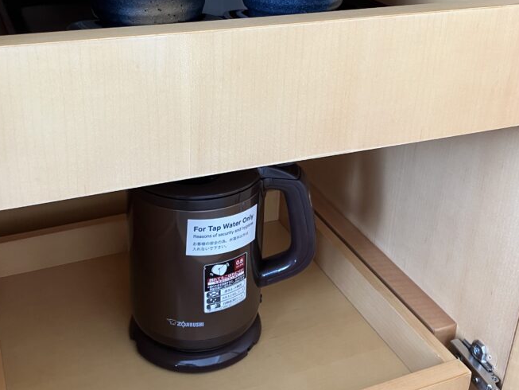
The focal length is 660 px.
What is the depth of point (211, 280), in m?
0.62
